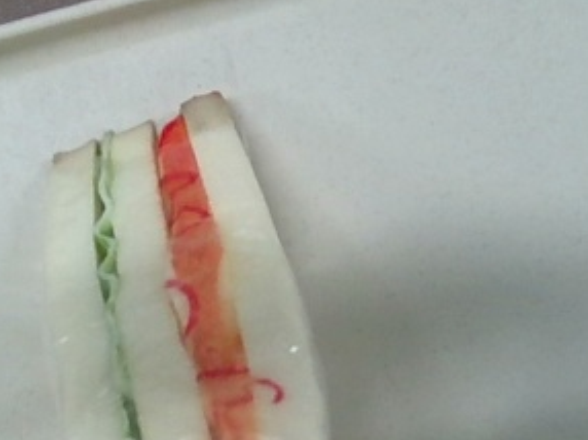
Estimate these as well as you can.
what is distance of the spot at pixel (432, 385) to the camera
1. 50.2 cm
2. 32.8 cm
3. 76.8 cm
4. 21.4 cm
4

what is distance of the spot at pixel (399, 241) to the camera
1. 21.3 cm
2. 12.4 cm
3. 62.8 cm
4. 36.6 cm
1

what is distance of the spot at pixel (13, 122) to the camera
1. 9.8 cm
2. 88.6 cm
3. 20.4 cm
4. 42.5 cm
3

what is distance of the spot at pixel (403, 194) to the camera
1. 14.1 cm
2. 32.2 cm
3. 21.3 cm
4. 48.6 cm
3

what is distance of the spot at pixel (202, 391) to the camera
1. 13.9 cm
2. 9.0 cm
1

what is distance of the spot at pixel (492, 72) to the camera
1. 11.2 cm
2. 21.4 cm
2

